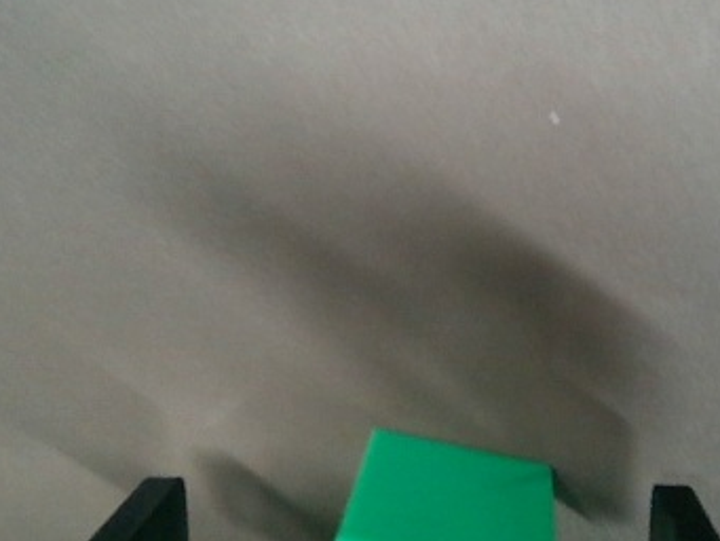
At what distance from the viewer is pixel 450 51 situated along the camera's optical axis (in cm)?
12.7

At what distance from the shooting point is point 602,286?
13.3 cm

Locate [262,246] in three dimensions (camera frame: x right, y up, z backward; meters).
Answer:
(-0.016, 0.004, -0.142)

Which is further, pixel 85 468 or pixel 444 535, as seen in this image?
pixel 85 468

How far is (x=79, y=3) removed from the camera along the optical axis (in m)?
0.136

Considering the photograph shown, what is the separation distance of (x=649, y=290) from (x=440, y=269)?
3.5 cm

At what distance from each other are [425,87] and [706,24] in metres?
0.045

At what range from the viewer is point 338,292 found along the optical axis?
0.142 meters

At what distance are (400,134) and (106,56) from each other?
5.0 centimetres

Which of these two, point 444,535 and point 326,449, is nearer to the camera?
point 444,535

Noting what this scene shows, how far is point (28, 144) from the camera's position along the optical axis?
0.145 metres

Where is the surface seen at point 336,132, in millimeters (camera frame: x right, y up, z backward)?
(-4, 23, -134)

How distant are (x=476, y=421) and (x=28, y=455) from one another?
0.278 ft

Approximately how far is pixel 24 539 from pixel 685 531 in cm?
12.4

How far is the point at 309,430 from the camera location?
0.151 m

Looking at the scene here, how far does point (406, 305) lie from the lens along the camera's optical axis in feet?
0.459

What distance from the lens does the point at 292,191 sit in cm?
13.8

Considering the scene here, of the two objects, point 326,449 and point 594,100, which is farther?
point 326,449

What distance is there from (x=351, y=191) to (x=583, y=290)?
42mm

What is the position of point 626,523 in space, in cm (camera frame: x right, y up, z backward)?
(4.8, -4.6, -14.5)

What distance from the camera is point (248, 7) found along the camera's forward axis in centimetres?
13.1
